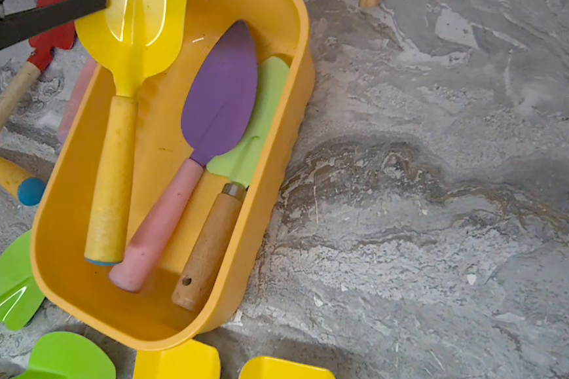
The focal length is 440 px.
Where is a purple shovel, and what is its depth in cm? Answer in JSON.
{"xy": [222, 91], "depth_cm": 35.8}
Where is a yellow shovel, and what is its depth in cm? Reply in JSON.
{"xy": [117, 147], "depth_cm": 28.2}
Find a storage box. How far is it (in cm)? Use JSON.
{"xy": [143, 330], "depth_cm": 28.2}
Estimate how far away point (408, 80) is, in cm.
31.5
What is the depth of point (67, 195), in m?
0.34
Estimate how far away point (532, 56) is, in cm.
28.8
